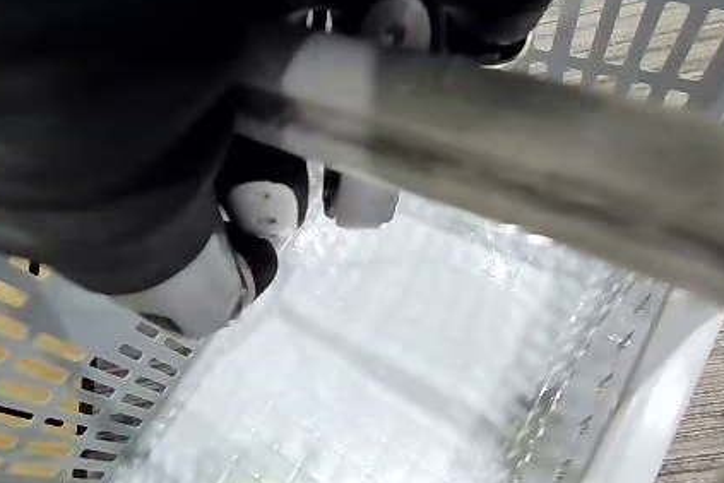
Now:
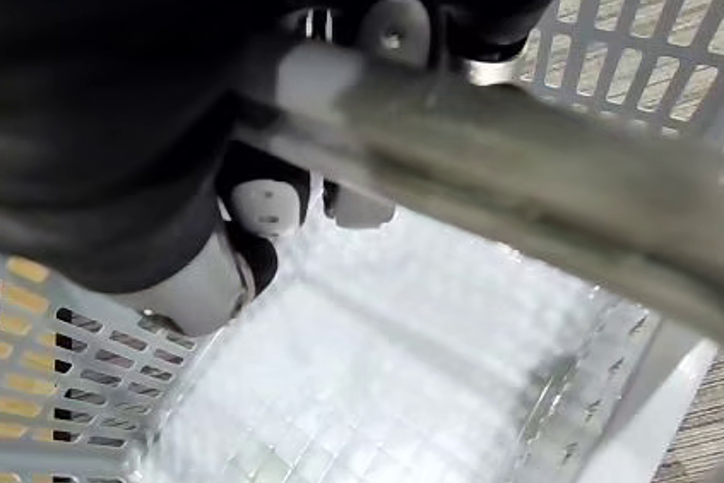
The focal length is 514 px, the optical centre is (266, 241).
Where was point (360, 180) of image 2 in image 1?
on the gripper
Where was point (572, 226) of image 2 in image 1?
on the gripper
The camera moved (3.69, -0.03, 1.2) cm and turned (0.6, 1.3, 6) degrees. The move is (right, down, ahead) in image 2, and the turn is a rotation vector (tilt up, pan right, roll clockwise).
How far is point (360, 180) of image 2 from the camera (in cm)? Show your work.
Same point in image 1: it moves with the camera, so can't triangulate
Estimated depth ≈ 6.3 cm
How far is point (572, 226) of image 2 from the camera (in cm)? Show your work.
Same point in image 1: it moves with the camera, so can't triangulate
Estimated depth ≈ 4.8 cm
